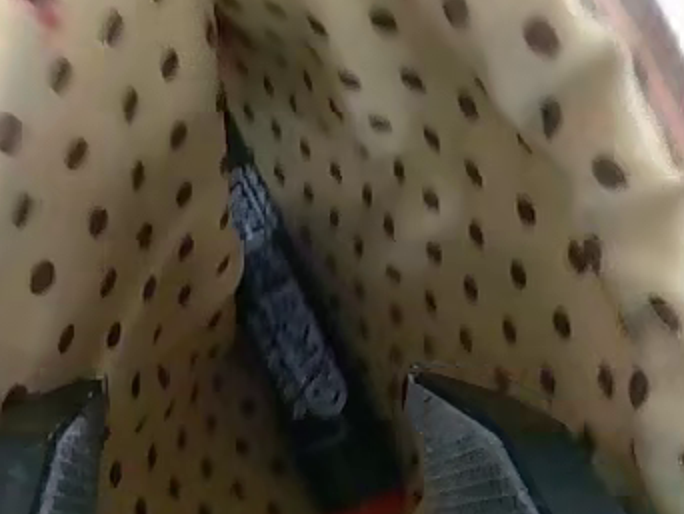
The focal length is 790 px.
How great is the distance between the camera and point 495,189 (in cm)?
9.4

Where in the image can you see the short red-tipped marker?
(297,357)

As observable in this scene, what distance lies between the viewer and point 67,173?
8.4 centimetres

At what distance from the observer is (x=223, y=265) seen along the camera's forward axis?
0.460 ft

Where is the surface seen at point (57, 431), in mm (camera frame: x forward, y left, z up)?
(72, 27, -17)

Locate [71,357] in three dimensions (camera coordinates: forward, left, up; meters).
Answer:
(0.088, 0.031, -0.011)

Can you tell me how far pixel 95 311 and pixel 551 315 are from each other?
0.052m

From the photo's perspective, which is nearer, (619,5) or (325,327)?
(619,5)

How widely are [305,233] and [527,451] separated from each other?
83 millimetres

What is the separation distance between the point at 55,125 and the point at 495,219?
51 millimetres

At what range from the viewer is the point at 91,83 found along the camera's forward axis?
0.269ft

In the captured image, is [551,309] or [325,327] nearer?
[551,309]

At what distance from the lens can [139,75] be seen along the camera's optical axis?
3.69 inches

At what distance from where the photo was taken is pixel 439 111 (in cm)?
9.6

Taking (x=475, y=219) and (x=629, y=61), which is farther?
(x=475, y=219)

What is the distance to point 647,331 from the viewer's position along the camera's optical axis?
0.073m

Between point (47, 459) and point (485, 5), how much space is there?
0.184 feet

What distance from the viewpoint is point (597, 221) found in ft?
0.245
